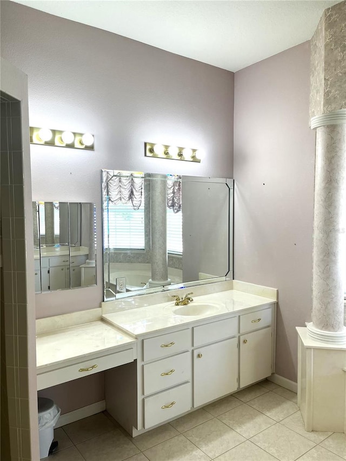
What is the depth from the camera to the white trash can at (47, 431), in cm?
213.2
